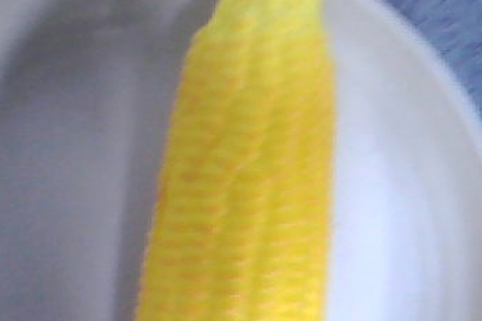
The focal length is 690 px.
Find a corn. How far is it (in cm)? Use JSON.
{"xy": [235, 263], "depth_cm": 16.3}
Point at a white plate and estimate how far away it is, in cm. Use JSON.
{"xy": [31, 64], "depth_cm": 18.8}
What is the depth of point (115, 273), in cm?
19.5
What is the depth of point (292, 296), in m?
0.167
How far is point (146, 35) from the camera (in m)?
0.193
